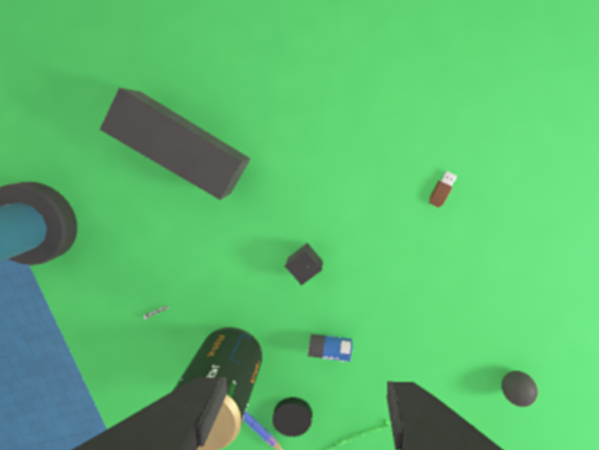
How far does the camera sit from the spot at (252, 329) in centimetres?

45.8 centimetres

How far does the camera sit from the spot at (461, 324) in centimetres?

42.8 centimetres

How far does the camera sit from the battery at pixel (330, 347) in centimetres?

42.7 centimetres

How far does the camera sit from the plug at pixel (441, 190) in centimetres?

38.2 centimetres

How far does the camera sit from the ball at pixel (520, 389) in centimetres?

40.3 centimetres

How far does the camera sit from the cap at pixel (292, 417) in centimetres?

47.0 centimetres

